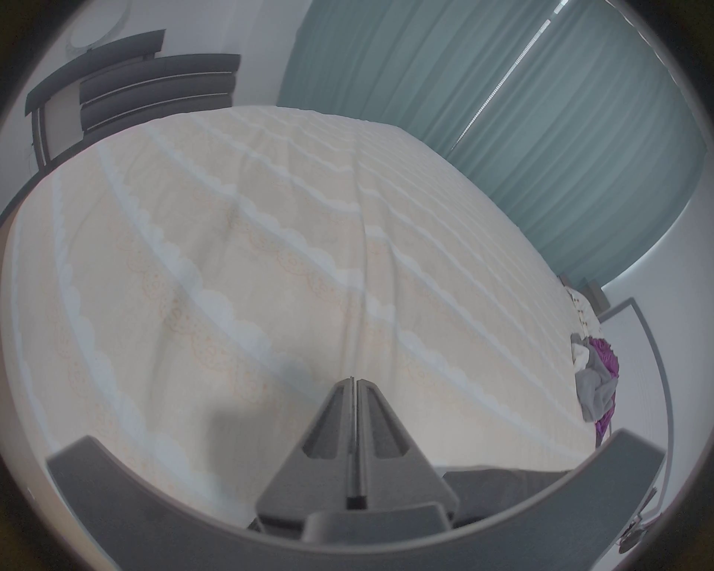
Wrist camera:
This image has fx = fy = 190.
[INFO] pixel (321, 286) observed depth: 14 cm
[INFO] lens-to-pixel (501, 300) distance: 26 cm
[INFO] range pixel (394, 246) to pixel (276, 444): 19 cm
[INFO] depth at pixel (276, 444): 8 cm
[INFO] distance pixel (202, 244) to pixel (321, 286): 9 cm
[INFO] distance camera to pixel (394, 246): 20 cm
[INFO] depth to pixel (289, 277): 13 cm
